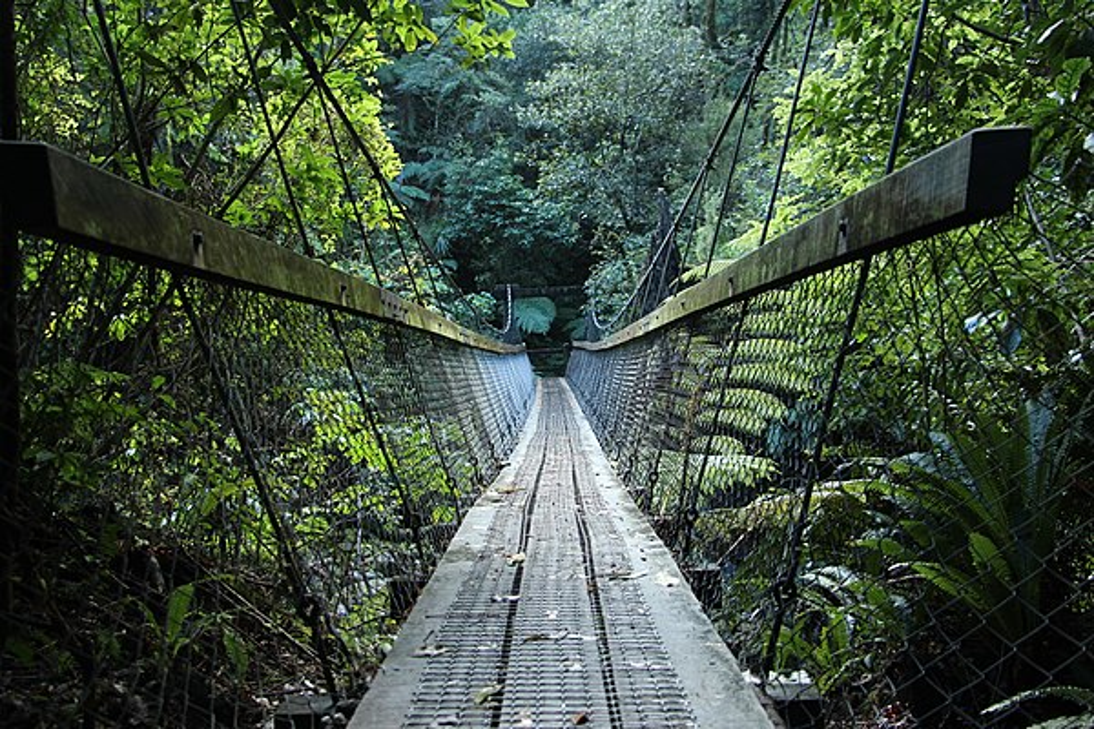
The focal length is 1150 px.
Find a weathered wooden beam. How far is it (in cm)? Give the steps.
Pixel: (866, 223)
Opposite edges: (578, 347), (1027, 150)
Size in the image = sqrt((1027 - 578)**2 + (347 - 150)**2) = 490 px
Physical size ~ 110.0 cm
Distance from the camera = focal length * physical size / size in the image = 1150 * 110.0 / 490 = 258.2 cm
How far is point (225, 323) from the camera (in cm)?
312.2
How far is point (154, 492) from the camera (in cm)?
312.0
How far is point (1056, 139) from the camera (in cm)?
370.1
